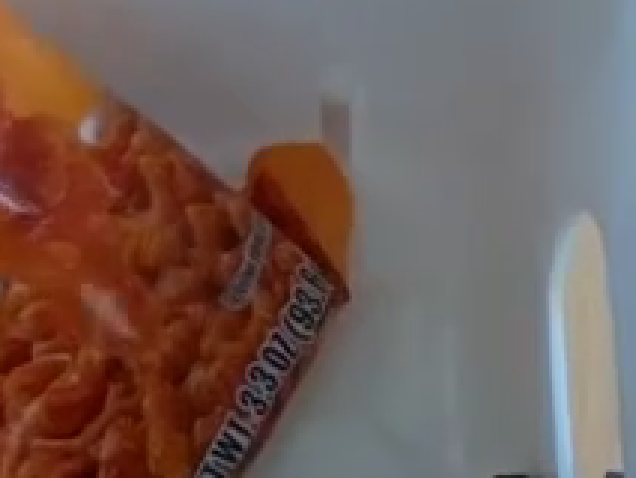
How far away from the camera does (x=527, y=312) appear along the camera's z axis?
155mm

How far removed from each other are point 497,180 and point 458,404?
1.49 inches

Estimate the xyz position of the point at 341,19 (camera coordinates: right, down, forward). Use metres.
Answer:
(0.004, -0.034, 0.158)

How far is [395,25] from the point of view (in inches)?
6.20

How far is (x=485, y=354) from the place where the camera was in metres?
0.154

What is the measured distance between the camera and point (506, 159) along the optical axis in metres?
0.161

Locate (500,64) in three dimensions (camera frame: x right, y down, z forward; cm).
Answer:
(3.0, -2.8, 15.7)

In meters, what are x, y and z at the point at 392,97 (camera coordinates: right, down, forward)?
(0.013, -0.023, 0.163)

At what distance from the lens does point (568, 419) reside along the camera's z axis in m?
0.148

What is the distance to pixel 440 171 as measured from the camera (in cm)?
16.2

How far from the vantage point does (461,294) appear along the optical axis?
0.514ft

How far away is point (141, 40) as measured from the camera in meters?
0.161

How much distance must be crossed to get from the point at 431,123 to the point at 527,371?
4.4 cm

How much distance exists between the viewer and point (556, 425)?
14.7 centimetres
